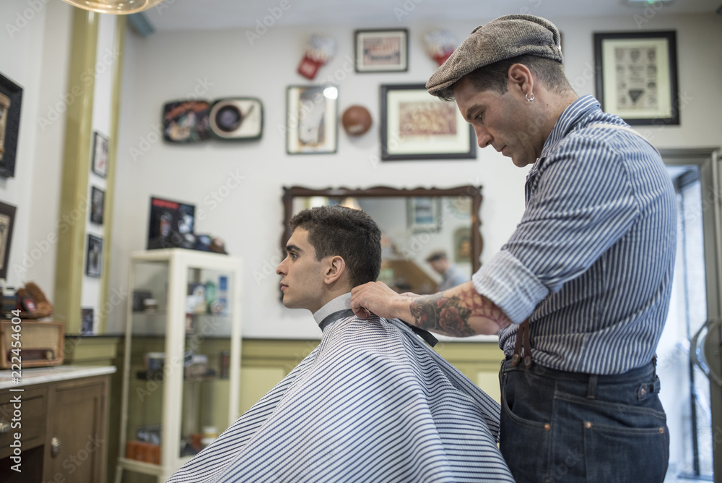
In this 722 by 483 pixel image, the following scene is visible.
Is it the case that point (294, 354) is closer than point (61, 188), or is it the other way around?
point (61, 188)

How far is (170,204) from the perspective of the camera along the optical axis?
375 cm

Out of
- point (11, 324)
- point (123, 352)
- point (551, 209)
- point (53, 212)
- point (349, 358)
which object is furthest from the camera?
point (123, 352)

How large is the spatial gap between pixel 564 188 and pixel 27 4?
3.11 m

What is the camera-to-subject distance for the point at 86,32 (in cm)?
331

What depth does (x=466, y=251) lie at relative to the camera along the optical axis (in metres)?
3.83

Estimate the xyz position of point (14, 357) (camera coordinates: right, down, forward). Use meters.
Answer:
(-1.40, 0.47, 2.37)

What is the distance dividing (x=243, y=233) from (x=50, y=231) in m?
1.23

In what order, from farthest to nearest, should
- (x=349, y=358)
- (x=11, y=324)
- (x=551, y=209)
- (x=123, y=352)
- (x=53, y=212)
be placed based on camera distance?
(x=123, y=352), (x=53, y=212), (x=11, y=324), (x=349, y=358), (x=551, y=209)

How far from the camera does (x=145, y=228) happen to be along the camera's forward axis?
4070 mm

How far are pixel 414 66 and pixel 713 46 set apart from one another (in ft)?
6.53

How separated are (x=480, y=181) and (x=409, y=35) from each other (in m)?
1.13

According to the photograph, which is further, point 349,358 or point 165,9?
point 165,9

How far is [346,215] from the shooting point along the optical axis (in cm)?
181

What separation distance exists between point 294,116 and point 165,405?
2044 millimetres

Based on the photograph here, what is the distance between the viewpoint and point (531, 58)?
3.88 ft

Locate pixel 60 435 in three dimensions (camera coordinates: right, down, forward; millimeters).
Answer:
(-1265, 815, 2459)

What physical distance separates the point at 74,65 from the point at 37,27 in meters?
0.25

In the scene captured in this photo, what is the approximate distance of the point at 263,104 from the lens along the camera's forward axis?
409 centimetres

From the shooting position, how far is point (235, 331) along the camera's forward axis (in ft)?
12.4

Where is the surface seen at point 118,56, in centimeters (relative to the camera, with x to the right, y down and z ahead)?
(-155, -118, 374)

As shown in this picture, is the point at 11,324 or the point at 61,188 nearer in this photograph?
the point at 11,324

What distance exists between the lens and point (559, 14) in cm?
399
